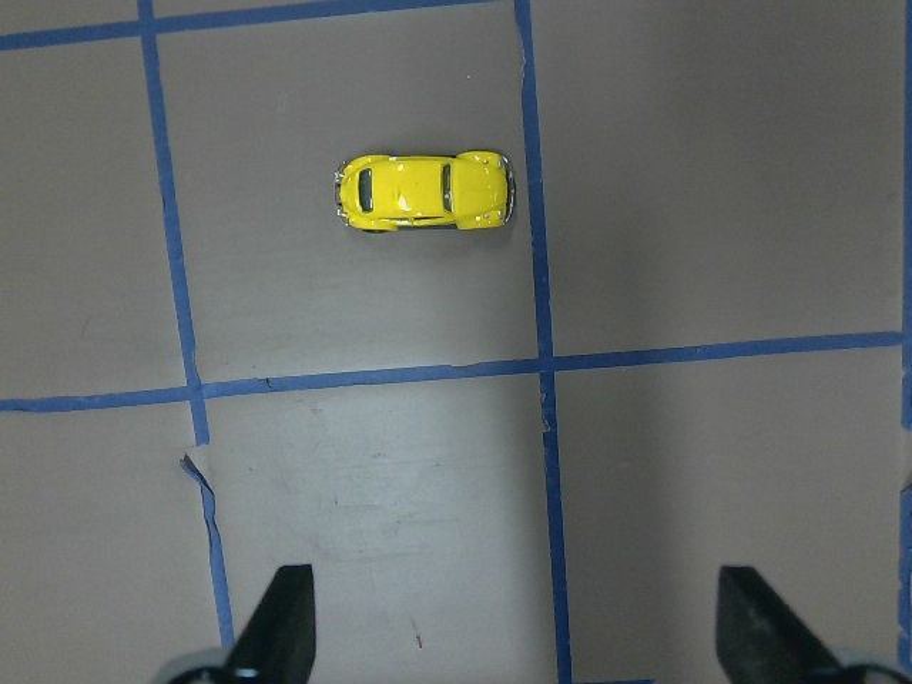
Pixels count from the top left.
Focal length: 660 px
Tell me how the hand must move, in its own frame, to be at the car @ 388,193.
5.8 centimeters left; 12.1 centimeters up; 25.6 centimeters forward
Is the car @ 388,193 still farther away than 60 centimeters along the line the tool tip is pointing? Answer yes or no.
No
